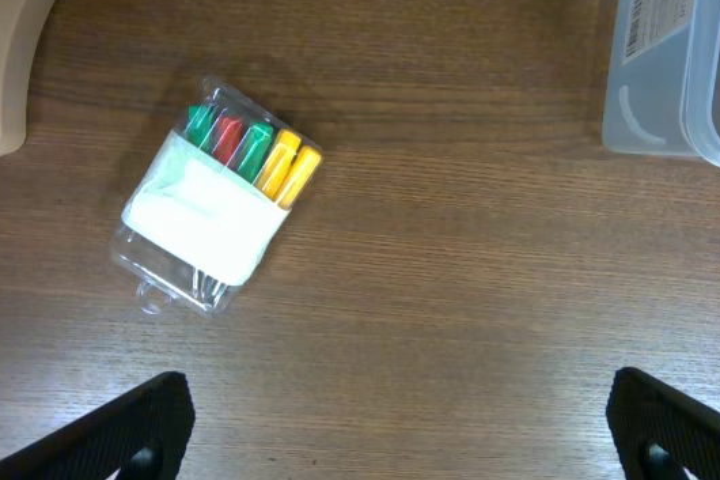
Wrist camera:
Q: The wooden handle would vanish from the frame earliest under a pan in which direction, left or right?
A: right
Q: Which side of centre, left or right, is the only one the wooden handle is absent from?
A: right
